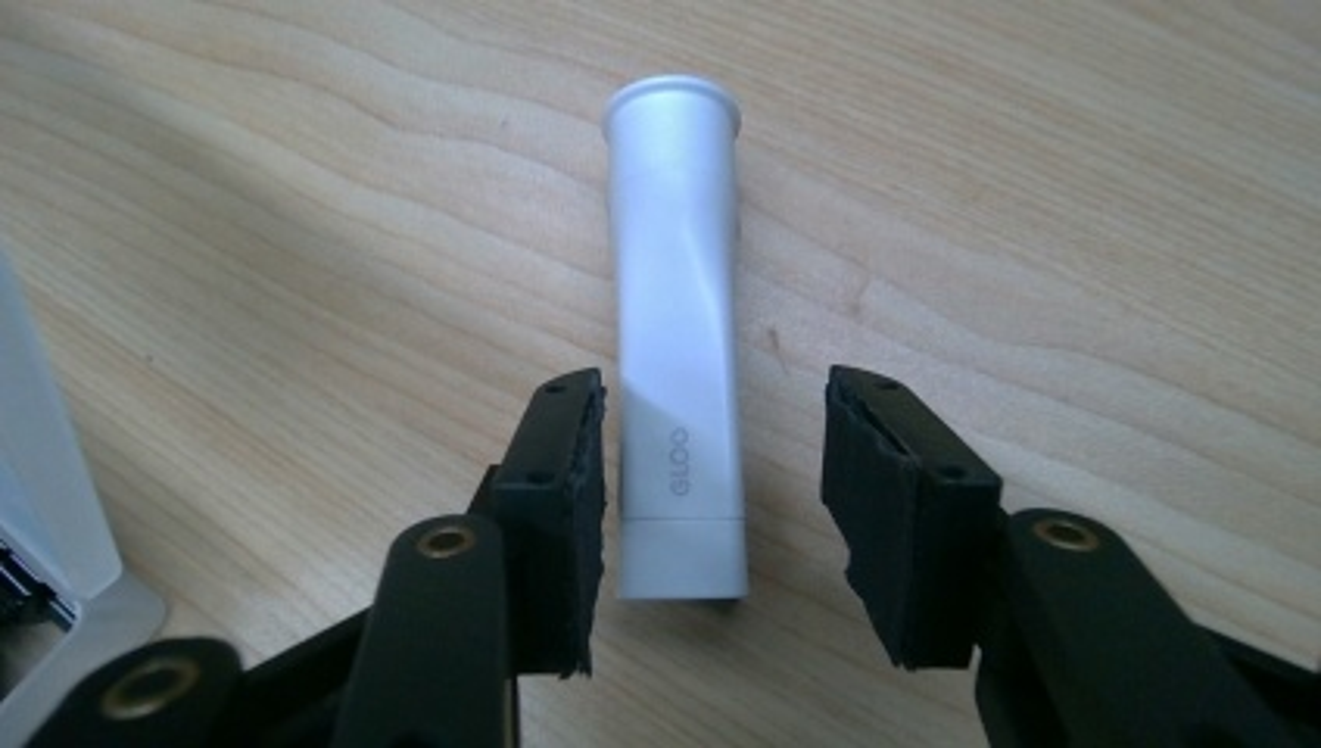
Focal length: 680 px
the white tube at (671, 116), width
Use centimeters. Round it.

2 cm.

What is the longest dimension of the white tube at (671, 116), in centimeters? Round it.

9 cm.

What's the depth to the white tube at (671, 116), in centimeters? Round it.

12 cm.

